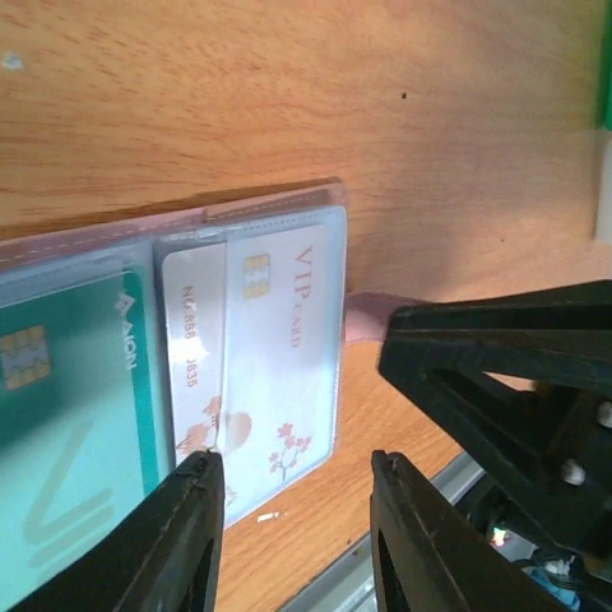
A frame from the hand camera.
Measured from the fingertips, the teal-green card at (31, 440) is 5 cm away.
